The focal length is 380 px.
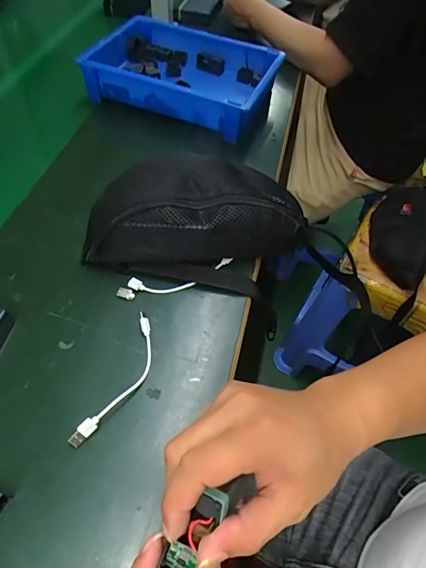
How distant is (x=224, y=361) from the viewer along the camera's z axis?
1.355ft

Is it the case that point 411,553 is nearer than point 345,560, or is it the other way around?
point 411,553

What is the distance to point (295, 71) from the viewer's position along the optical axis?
0.781m

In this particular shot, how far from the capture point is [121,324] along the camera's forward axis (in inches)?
16.79

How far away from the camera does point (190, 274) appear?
45.7 cm

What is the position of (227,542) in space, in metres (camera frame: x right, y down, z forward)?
(0.008, 0.144, 0.213)

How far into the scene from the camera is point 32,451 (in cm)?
34.4

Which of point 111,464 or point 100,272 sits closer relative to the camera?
point 111,464

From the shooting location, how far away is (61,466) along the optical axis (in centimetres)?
34.0

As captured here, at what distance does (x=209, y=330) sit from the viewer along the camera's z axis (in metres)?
0.430

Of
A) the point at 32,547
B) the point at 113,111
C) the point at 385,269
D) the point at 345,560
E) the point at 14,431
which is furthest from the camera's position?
the point at 385,269

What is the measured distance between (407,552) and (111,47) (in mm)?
817

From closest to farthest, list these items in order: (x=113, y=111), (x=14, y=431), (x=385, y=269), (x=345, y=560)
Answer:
(x=14, y=431)
(x=345, y=560)
(x=113, y=111)
(x=385, y=269)

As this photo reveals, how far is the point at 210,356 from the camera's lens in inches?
16.26

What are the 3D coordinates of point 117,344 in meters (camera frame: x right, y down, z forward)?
(-0.103, 0.066, 0.414)

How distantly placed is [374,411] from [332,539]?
0.242 metres

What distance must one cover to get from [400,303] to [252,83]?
0.534 metres

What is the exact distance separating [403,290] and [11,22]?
1239mm

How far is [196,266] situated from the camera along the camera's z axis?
0.461 metres

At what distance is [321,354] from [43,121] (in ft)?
3.351

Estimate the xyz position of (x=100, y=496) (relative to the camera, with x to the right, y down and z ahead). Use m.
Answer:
(-0.097, 0.183, 0.330)

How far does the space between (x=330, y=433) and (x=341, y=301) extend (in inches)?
28.36

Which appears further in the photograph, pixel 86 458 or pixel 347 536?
pixel 347 536
